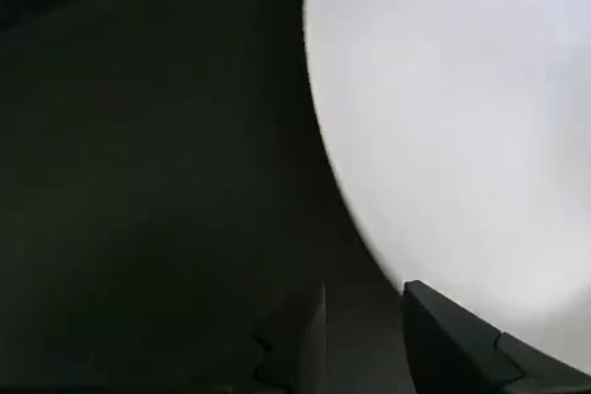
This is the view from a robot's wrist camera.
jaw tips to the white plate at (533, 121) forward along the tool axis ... 12 centimetres
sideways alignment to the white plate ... 9 centimetres to the right
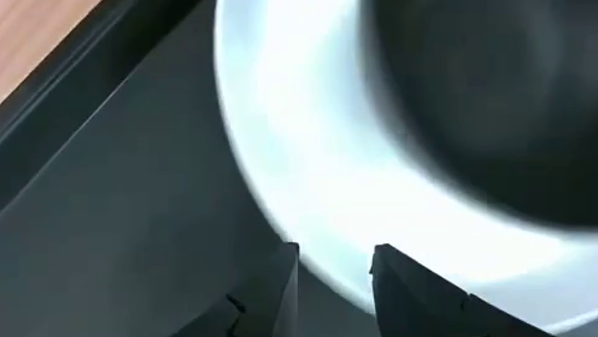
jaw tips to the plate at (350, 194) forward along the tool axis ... 10 centimetres
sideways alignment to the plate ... 1 centimetre to the right
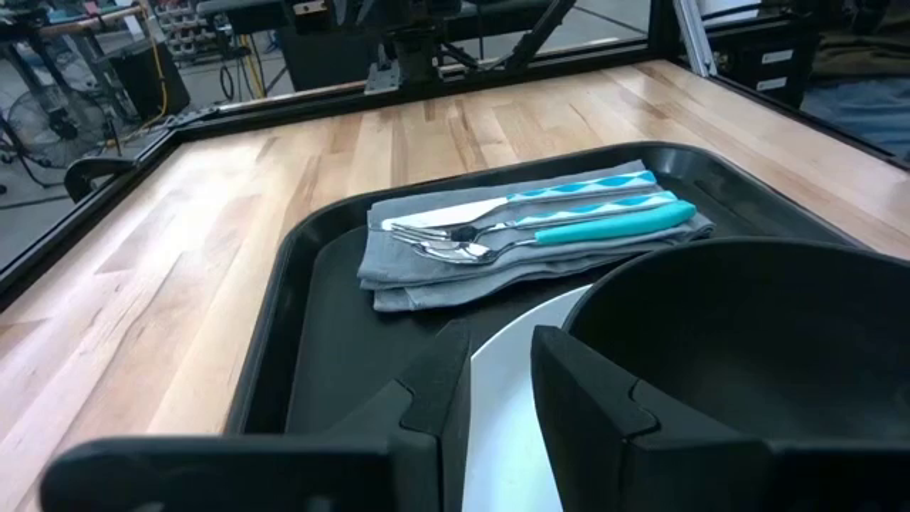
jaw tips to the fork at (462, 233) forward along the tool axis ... 22 centimetres
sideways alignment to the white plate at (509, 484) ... 1 centimetre to the right
